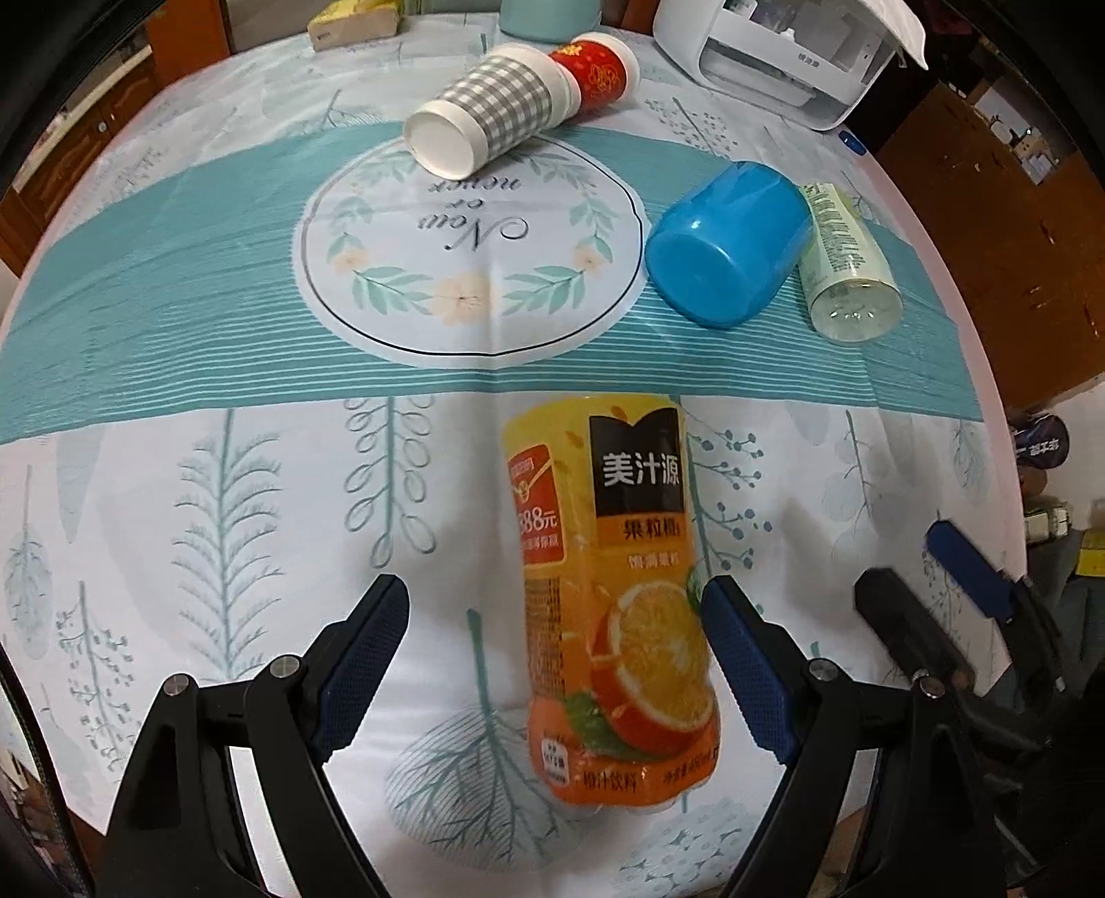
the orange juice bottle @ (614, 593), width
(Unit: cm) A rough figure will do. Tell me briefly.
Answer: To grasp the orange juice bottle @ (614, 593), the gripper must open about 5 centimeters.
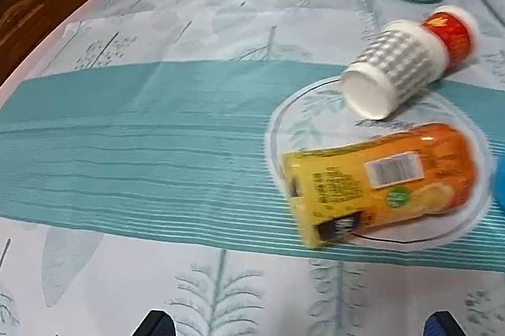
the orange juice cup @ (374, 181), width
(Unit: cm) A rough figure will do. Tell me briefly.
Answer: To grasp the orange juice cup @ (374, 181), the gripper must open about 6 centimeters.
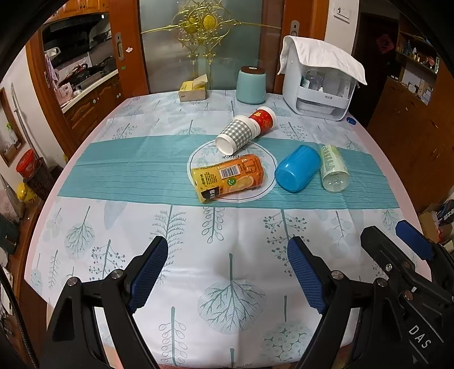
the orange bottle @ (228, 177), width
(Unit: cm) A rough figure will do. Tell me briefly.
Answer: To grasp the orange bottle @ (228, 177), the gripper must open about 6 centimeters.
